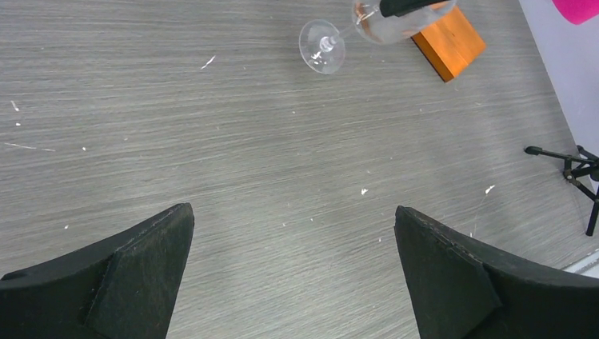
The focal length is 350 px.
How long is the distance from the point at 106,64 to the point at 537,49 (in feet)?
2.54

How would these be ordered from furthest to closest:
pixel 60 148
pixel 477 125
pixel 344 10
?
pixel 477 125 → pixel 344 10 → pixel 60 148

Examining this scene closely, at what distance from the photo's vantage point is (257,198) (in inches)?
14.77

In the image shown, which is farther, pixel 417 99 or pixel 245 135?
pixel 417 99

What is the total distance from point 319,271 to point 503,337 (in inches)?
12.68

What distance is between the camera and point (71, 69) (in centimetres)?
33.3

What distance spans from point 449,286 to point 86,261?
0.310ft

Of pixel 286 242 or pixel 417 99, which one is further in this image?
pixel 417 99

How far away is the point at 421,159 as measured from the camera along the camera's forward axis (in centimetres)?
48.8

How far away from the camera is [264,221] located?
372mm

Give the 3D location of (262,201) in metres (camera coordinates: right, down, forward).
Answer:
(-0.040, 0.035, 0.377)

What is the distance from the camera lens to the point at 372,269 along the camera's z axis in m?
0.41

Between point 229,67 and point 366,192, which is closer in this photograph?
point 229,67

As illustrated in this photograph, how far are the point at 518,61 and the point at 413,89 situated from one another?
0.977 ft

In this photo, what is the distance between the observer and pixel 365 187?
0.44 metres

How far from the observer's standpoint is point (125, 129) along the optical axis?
33.9 cm

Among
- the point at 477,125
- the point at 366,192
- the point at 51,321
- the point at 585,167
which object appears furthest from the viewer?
the point at 585,167

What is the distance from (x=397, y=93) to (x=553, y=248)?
1.195 ft

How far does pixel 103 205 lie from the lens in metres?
0.32

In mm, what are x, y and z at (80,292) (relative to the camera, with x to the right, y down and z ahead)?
(-46, 26, 72)

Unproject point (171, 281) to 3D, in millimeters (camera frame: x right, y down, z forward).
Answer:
(-46, 40, 124)

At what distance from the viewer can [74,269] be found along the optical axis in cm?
7.6

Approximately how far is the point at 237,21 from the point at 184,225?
35.3 cm
